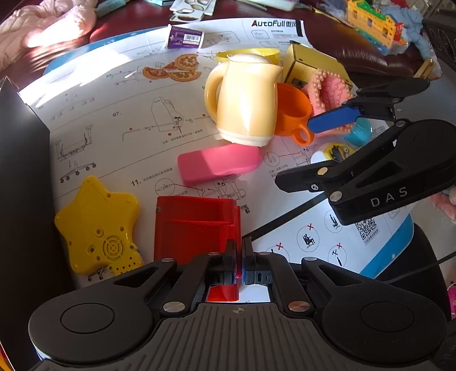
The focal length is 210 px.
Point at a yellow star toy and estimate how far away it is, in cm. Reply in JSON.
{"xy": [98, 225], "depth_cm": 16.3}
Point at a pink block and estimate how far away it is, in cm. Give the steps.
Location: (219, 164)
Opposite edges: (179, 171), (262, 152)
Span in pixels = sqrt((262 - 179)**2 + (171 - 152)**2) = 85 px
Real span ~ 9.5 cm
Depth = focal length * real span / span in pixels = 210 * 9.5 / 85 = 23.5 cm
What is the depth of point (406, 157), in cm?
8.0
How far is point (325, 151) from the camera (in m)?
0.240
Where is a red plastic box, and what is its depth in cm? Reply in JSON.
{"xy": [195, 225], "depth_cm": 16.7}
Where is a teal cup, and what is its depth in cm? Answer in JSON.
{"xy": [360, 132], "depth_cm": 29.2}
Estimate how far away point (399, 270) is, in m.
0.262
